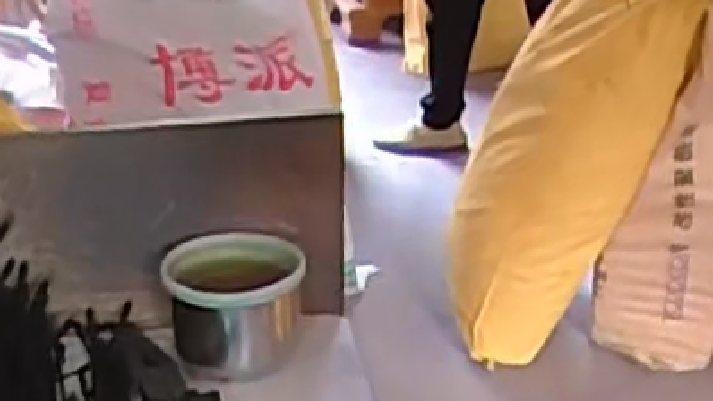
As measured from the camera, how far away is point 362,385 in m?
0.577

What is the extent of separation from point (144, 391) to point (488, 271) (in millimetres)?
1585

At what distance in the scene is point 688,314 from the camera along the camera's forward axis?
2.036 meters

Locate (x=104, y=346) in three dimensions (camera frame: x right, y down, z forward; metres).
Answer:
(-0.129, 0.075, 0.584)

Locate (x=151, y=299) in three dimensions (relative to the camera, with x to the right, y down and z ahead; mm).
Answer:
(-111, 53, 618)

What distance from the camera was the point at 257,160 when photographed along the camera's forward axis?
59.7 cm

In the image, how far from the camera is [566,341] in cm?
219.6

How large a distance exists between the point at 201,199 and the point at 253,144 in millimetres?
39

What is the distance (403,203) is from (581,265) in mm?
1005

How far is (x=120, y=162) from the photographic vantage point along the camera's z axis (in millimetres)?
579

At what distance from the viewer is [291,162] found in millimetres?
600

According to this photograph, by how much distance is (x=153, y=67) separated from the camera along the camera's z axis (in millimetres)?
2193

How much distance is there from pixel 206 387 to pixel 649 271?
159.9 cm

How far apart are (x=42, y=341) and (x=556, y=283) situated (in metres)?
1.491

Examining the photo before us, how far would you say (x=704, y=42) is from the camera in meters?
1.857

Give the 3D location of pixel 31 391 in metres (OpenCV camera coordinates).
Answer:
(-0.152, 0.089, 0.528)

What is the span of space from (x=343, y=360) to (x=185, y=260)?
96 mm

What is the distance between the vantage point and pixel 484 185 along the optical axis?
2.098m
